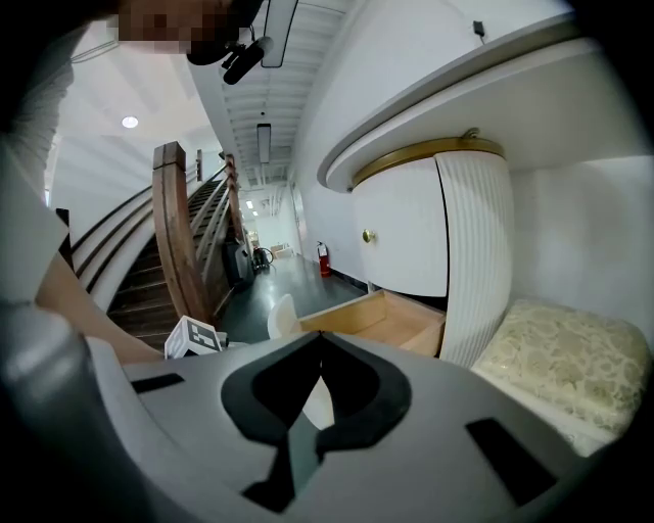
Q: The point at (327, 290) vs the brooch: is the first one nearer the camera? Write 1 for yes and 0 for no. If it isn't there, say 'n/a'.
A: n/a
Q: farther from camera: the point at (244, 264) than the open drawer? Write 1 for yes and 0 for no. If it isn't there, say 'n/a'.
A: 1
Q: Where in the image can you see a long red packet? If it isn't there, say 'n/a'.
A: n/a
